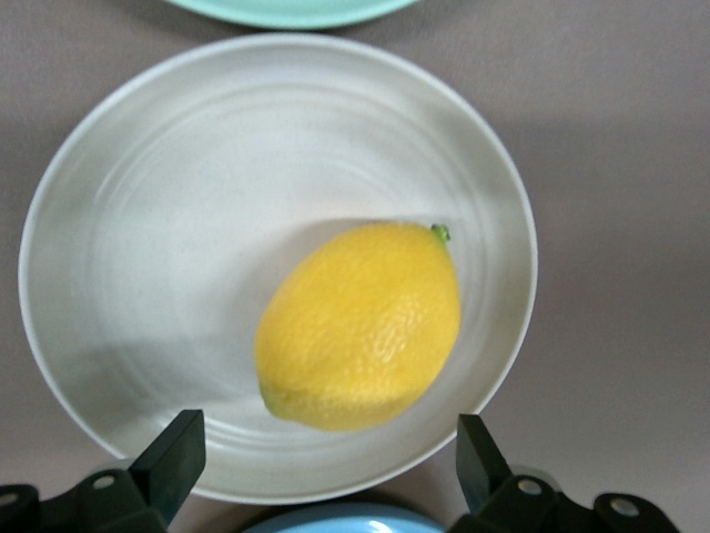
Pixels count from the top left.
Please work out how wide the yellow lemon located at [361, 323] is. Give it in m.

0.075 m.

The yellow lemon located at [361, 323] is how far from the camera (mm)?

143 mm.

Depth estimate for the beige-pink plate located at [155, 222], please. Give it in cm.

16.4 cm.

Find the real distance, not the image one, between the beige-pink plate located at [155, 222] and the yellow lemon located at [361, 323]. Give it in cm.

8.9 cm.

